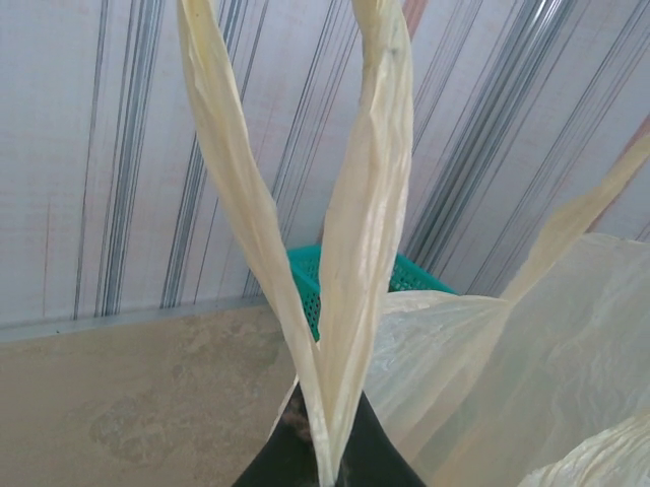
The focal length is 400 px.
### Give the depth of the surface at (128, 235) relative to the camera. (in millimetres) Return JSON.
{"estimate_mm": 500}

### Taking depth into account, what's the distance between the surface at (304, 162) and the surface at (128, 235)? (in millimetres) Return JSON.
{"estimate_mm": 268}

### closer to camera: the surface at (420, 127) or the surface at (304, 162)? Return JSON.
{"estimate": "surface at (304, 162)"}

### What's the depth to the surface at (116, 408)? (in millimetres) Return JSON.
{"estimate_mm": 404}

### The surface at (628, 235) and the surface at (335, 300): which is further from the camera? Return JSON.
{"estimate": "surface at (628, 235)"}

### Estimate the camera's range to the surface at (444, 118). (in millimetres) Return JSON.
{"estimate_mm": 744}

